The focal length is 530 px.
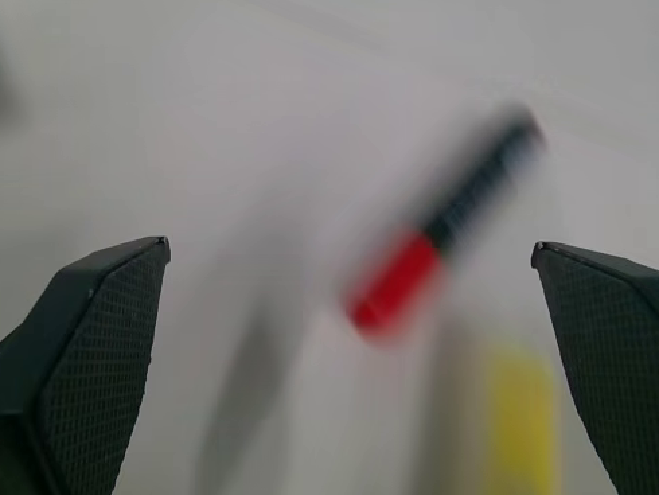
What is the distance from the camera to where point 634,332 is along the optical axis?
0.08 meters

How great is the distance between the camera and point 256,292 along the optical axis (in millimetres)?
156

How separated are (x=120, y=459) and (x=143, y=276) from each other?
0.093 ft

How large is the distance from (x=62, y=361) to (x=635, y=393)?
0.07 meters

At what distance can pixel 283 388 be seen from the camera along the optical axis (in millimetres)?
142

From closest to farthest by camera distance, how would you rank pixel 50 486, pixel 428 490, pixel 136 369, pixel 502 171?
pixel 50 486 → pixel 136 369 → pixel 428 490 → pixel 502 171

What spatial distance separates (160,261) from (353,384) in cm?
7.1

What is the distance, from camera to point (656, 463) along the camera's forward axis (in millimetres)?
71

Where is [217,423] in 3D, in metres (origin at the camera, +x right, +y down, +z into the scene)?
(-0.028, 0.043, 0.131)

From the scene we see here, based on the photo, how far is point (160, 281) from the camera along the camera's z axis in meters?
0.10

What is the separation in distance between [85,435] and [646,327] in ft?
0.24

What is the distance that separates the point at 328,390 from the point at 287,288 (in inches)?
1.28

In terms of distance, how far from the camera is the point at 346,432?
140 millimetres

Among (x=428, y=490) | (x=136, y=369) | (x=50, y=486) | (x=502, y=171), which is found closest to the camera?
(x=50, y=486)

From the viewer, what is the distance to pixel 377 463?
0.14 meters

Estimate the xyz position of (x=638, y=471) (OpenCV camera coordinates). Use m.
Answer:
(0.041, 0.030, 0.074)

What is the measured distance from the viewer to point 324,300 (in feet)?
0.53

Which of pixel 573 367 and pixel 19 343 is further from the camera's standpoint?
pixel 573 367

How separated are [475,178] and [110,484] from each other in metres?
0.16

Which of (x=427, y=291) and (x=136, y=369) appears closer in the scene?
(x=136, y=369)

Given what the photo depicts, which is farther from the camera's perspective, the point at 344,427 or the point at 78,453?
the point at 344,427

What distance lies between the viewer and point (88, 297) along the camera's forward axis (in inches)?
2.64

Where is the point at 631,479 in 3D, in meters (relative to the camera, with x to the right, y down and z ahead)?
(0.041, 0.032, 0.076)
